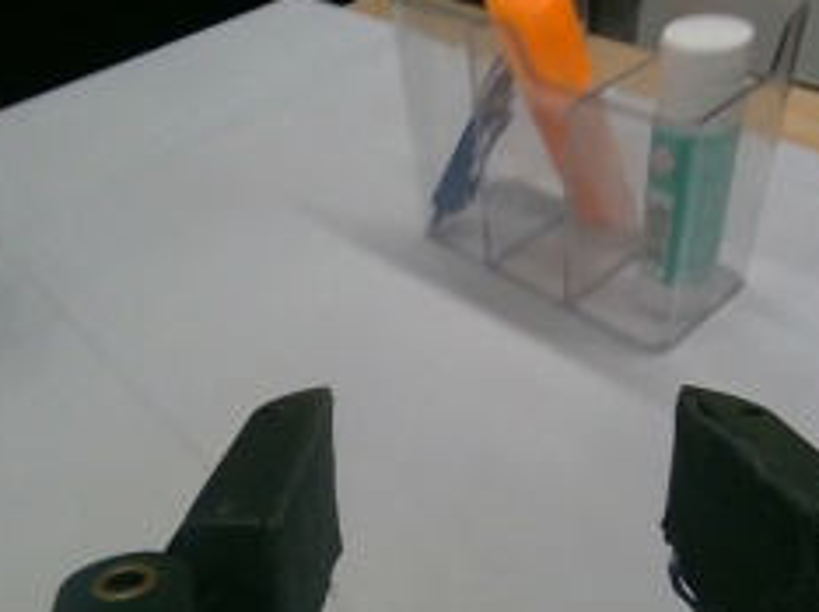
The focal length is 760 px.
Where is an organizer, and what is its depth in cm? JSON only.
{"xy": [533, 208], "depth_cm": 27.1}
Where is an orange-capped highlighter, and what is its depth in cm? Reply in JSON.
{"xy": [547, 54], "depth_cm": 23.8}
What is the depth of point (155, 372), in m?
0.290
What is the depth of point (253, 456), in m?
0.083
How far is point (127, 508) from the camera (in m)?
0.243
